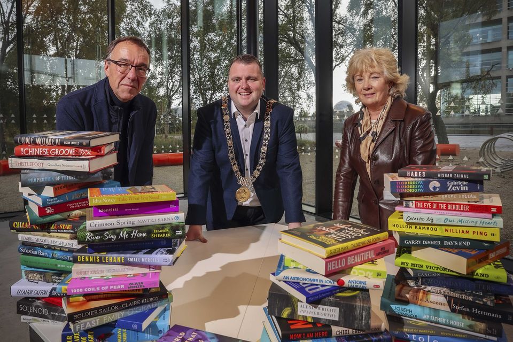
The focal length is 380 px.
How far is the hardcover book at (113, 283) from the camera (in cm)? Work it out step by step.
Edges: (68, 287), (160, 280)
Real size ≈ 25.5 cm
Size in pixels = √((160 - 68)² + (287 - 280)²) = 92 px
Distance from the camera = focal length · real size / size in pixels = 380 · 25.5 / 92 = 105.3 cm
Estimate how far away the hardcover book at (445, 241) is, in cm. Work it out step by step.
Edges: (395, 238), (494, 247)
Real size ≈ 28.3 cm
Size in pixels = √((494 - 395)² + (247 - 238)²) = 99 px
Distance from the camera = focal length · real size / size in pixels = 380 · 28.3 / 99 = 108.6 cm
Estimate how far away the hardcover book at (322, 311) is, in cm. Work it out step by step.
Edges: (267, 302), (370, 310)
Real size ≈ 25.8 cm
Size in pixels = √((370 - 267)² + (310 - 302)²) = 103 px
Distance from the camera = focal length · real size / size in pixels = 380 · 25.8 / 103 = 95.2 cm
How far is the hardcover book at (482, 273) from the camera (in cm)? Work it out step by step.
Edges: (395, 256), (507, 272)
Real size ≈ 31.3 cm
Size in pixels = √((507 - 395)² + (272 - 256)²) = 113 px
Distance from the camera = focal length · real size / size in pixels = 380 · 31.3 / 113 = 105.3 cm
